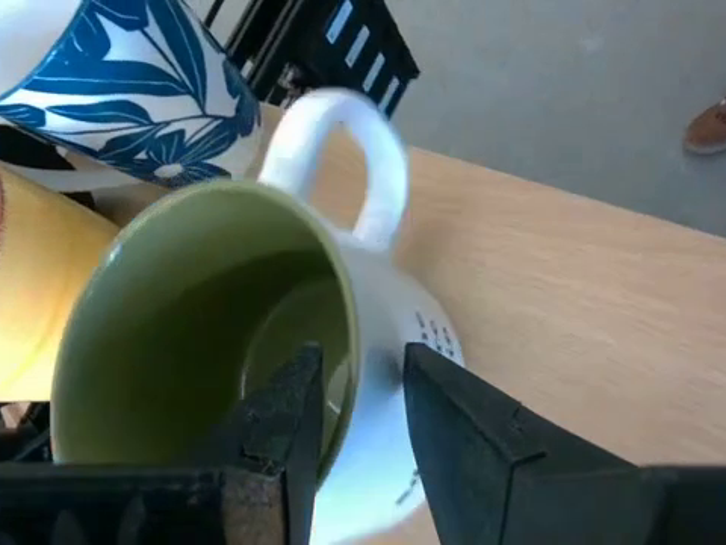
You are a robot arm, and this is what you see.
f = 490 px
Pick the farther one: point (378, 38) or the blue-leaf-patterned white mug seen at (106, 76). Point (378, 38).
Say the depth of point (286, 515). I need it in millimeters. 60 mm.
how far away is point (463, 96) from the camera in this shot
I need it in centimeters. 140.7 cm.
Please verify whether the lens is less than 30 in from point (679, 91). Nope.
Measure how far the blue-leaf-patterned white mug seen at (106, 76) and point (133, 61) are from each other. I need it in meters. 0.012 m.
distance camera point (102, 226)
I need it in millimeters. 191 mm.
